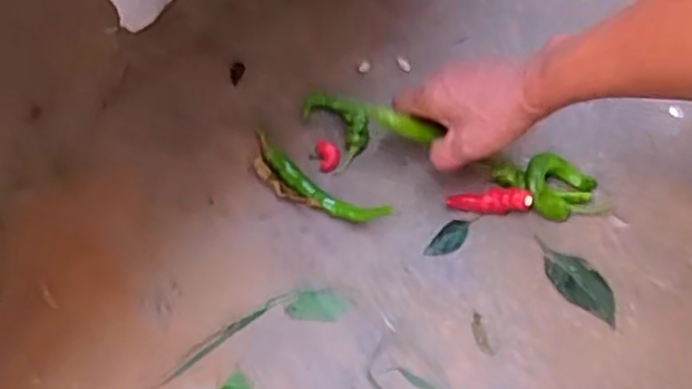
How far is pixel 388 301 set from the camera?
561 millimetres

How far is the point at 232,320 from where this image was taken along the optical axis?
544 millimetres

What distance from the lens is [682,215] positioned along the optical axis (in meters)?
0.60

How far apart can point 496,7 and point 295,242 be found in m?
0.30

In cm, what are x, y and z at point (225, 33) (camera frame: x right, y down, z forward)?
(-10.8, -14.4, 65.7)

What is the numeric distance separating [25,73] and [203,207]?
20.5cm

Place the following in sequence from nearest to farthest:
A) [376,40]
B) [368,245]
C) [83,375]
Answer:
1. [83,375]
2. [368,245]
3. [376,40]

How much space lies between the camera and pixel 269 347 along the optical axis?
0.54 metres

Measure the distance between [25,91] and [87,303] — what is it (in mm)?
204

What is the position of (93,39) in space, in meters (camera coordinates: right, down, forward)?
(-0.226, -0.139, 0.654)

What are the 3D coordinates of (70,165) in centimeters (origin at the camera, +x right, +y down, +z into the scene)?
(-22.4, -2.4, 59.6)

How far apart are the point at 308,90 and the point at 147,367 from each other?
0.873ft

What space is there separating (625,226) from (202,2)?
0.42 meters

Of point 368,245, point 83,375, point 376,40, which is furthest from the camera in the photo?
point 376,40

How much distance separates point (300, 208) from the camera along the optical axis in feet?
1.95

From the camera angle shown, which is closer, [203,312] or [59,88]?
[203,312]

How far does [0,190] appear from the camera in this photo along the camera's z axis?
0.58m

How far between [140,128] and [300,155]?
0.14m

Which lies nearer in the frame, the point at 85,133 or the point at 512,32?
the point at 85,133

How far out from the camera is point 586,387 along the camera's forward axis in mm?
525

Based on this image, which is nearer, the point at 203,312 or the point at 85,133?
the point at 203,312

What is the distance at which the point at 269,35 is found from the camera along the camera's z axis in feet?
2.17

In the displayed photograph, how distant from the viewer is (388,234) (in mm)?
589
